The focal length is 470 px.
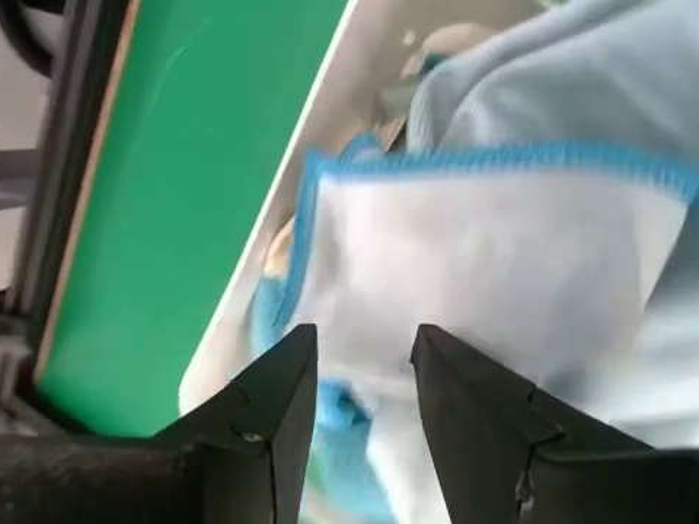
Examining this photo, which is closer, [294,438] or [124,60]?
[294,438]

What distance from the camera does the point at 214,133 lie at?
0.774ft

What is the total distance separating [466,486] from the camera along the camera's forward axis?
3.07 inches

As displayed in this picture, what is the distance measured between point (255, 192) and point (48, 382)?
217mm

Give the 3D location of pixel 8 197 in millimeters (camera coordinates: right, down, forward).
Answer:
(-210, -40, 271)

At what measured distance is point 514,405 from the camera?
0.230ft

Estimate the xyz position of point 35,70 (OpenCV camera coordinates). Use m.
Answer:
(-0.176, -0.108, 0.249)

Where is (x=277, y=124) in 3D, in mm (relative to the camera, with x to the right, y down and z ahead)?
(-35, -67, 227)

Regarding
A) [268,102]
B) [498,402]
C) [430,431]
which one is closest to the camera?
[498,402]

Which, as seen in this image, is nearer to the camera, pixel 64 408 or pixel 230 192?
pixel 230 192

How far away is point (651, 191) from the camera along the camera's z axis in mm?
101

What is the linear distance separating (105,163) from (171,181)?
0.044 metres

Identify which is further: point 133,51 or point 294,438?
point 133,51

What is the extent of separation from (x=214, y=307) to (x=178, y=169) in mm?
78

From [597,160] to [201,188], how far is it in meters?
0.194

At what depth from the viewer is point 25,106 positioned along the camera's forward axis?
25.6 centimetres

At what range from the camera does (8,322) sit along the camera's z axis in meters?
0.285

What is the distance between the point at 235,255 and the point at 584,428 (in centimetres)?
20.9

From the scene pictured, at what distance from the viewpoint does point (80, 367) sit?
0.302 m

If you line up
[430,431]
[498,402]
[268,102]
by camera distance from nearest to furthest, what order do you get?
1. [498,402]
2. [430,431]
3. [268,102]

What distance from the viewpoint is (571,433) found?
2.47 inches

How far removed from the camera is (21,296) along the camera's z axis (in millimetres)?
282

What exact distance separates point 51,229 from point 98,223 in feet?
0.093
